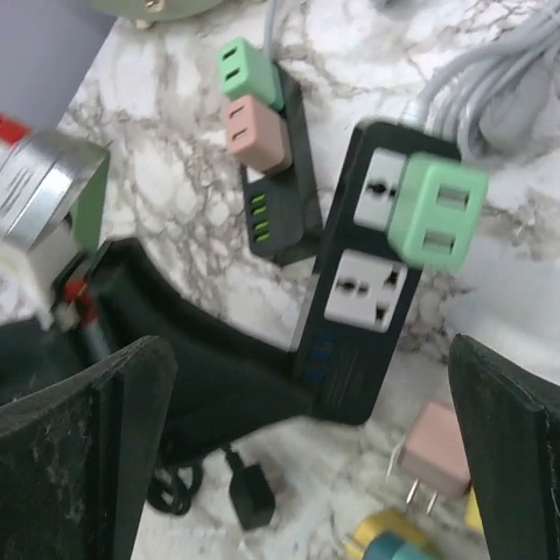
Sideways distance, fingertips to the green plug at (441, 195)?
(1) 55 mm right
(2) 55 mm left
(1)
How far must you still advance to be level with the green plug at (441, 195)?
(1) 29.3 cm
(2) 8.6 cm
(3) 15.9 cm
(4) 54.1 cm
(2)
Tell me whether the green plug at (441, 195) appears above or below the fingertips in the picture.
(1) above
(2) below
(1)
